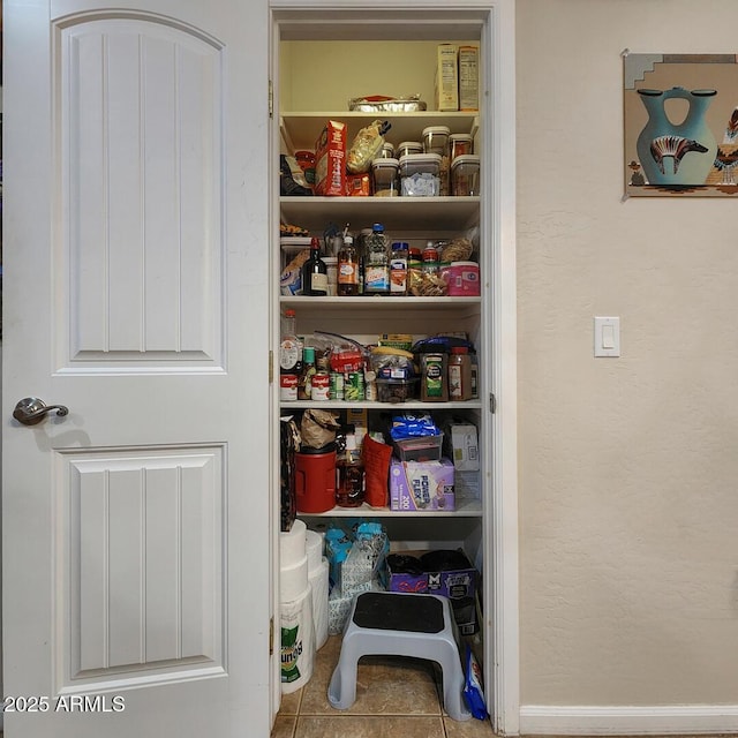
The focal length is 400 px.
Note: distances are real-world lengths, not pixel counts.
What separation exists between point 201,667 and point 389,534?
1010 mm

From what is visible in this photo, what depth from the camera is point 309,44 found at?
200 cm

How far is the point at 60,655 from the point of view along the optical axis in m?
1.03

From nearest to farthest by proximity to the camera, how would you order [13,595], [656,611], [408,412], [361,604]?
[13,595], [656,611], [361,604], [408,412]

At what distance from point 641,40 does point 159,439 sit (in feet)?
5.70

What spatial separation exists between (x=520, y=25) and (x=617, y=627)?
5.80 feet

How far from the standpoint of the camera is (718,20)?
1.15 metres

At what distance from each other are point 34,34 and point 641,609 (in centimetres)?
224

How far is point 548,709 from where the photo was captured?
1176 mm

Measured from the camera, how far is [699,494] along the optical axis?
46.3 inches

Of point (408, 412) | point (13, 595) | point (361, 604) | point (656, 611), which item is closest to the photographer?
point (13, 595)

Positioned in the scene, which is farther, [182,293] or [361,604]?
[361,604]

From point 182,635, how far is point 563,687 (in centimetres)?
109

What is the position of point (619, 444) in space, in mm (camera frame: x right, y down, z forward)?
(731, 220, 1176)

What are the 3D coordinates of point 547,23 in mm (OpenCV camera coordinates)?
(511, -990, 1156)

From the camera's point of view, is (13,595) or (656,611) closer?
(13,595)

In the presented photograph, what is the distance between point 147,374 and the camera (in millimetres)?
1042

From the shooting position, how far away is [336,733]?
3.84 feet

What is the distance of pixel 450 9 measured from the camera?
1.14 metres

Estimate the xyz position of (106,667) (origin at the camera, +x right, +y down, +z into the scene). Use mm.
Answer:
(-679, 772, 1045)

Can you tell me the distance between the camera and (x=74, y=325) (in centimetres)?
103

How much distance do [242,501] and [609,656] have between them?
3.80 feet

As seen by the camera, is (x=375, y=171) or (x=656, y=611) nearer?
(x=656, y=611)
